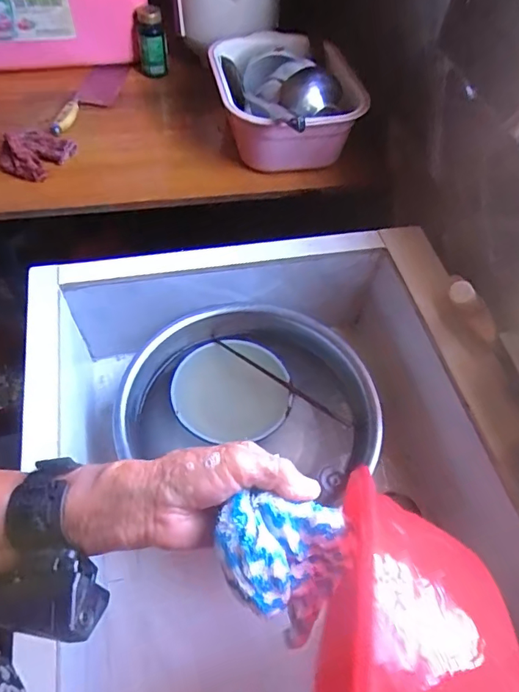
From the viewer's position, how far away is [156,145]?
89.3cm

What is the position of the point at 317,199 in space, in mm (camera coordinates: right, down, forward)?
(102, -258, 838)

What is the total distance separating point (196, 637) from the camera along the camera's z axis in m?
0.572

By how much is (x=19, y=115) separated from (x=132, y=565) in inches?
30.73

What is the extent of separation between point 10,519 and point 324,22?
121.0 centimetres

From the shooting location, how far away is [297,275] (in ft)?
2.359

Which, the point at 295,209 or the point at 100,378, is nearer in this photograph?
the point at 100,378

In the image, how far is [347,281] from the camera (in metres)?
0.751

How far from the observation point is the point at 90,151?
2.695 feet

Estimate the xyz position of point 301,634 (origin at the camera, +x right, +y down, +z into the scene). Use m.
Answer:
(0.028, 0.190, 0.313)

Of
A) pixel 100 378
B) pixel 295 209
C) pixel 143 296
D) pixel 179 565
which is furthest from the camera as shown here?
pixel 295 209

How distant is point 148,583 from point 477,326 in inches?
20.88

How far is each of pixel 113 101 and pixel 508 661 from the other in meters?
0.965

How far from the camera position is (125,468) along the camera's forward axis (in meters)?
0.302

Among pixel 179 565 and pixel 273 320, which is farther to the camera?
pixel 273 320

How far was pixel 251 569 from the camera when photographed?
0.280m

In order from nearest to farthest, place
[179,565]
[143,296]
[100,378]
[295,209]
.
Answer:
1. [179,565]
2. [143,296]
3. [100,378]
4. [295,209]

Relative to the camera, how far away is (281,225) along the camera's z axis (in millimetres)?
890

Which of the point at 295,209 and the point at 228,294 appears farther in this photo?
the point at 295,209

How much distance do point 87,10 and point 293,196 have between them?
1.846ft

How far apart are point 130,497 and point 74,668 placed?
424 millimetres

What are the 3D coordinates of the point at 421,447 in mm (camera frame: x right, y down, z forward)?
(302, 189, 888)

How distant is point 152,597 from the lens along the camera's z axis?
0.600 metres
